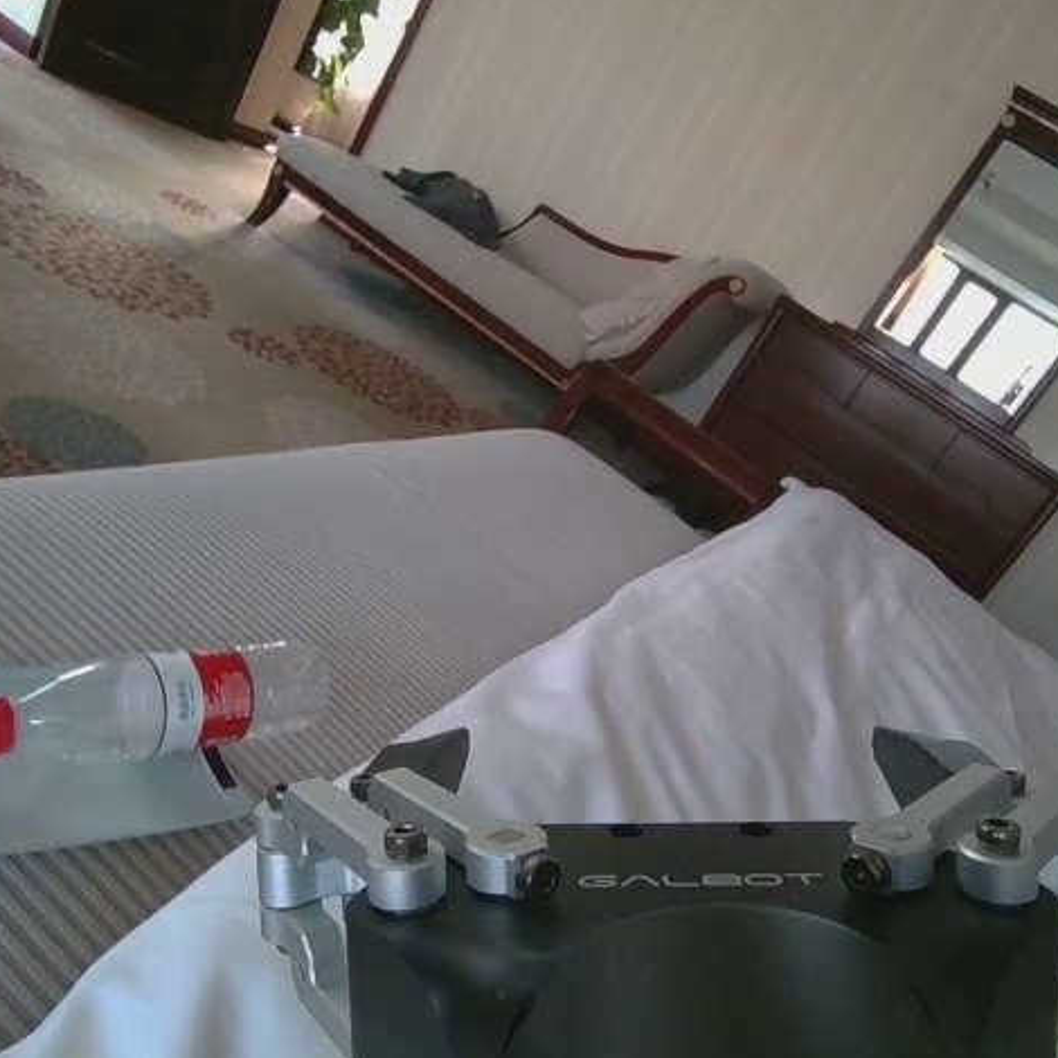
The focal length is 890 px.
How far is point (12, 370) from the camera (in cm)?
167.4
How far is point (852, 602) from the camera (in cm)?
113.1
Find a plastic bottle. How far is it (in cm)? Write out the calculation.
Location: (163, 701)
Edges: (137, 657), (148, 757)
Span in pixels = √((148 - 137)² + (757 - 657)²) = 101 px
Actual span ≈ 6.0 cm
Distance = focal length × actual span / span in pixels = 890 × 6.0 / 101 = 52.9 cm
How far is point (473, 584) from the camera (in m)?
0.986
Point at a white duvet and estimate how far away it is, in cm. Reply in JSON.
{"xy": [723, 689], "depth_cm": 67.2}
